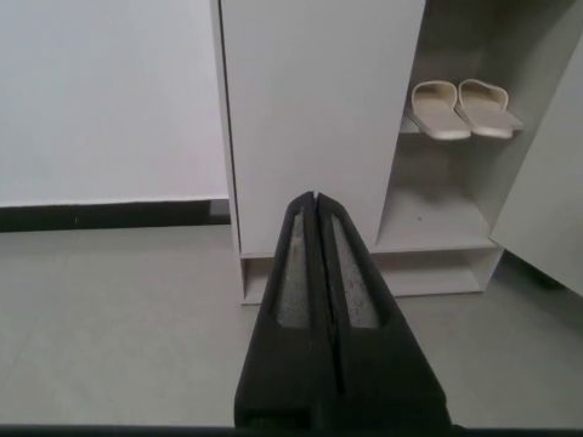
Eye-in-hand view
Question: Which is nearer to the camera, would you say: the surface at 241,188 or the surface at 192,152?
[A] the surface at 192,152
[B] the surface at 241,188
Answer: [B] the surface at 241,188

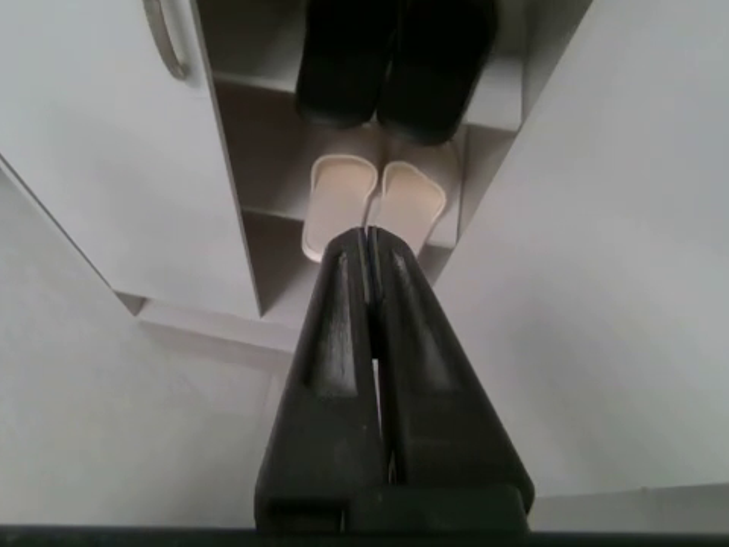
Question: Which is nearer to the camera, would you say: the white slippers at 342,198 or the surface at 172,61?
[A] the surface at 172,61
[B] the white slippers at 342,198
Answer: [A] the surface at 172,61

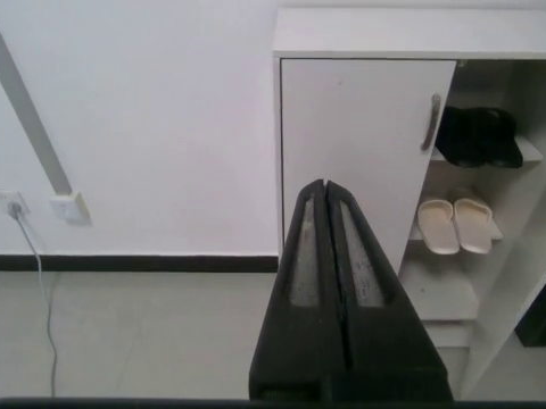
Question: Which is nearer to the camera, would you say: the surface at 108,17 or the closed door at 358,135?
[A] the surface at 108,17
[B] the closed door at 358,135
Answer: [B] the closed door at 358,135

